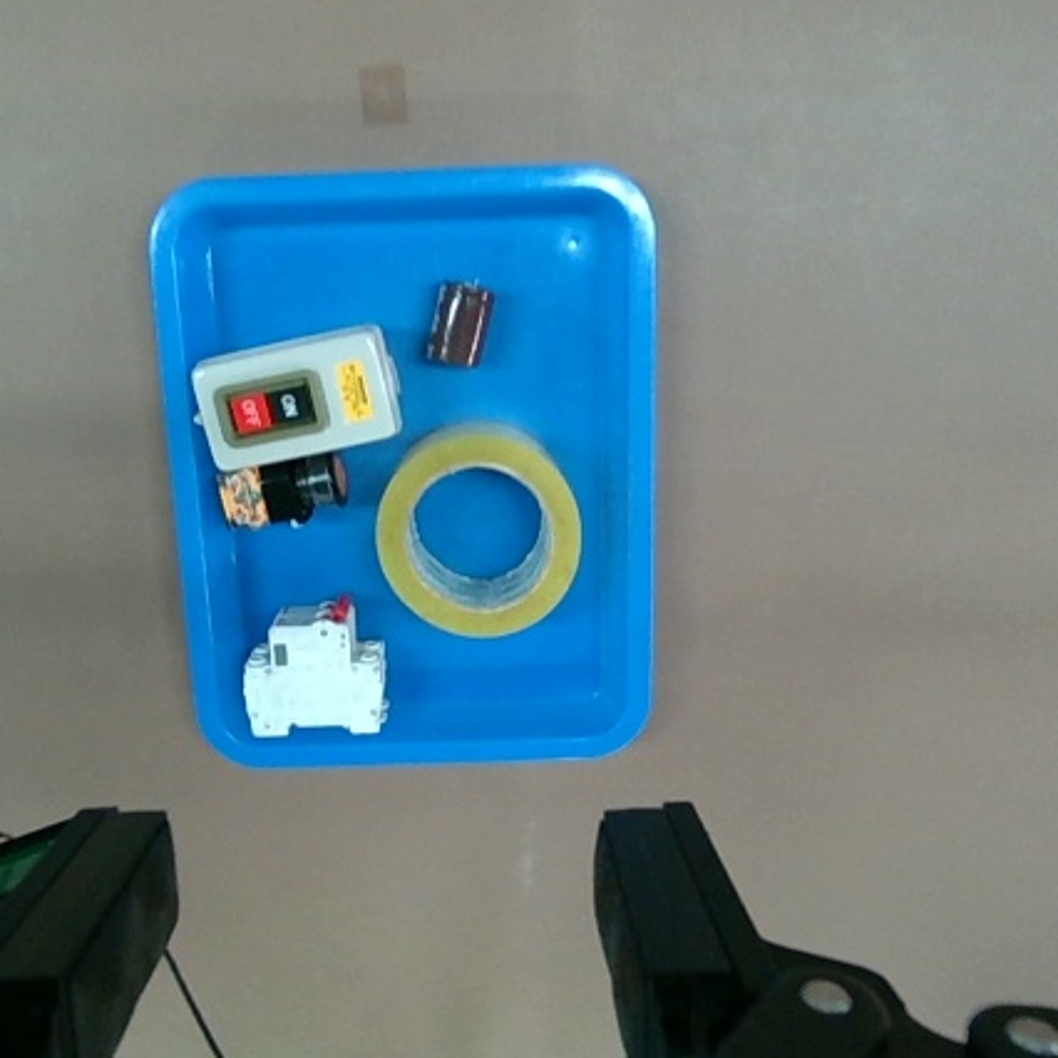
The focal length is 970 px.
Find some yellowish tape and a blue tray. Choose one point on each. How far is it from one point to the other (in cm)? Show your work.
Yellowish tape: pixel (470, 607), depth: about 52.6 cm
Blue tray: pixel (259, 259), depth: about 52.8 cm
Difference in the image plane: about 22.3 cm
Depth difference = 52.8 - 52.6 = 0.2 cm
Distance = sqrt(difference in the image plane^2 + depth difference^2) = sqrt(22.3^2 + 0.2^2) = 22.3 cm
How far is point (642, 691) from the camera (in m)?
0.55
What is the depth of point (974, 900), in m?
0.62
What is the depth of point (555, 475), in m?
0.50
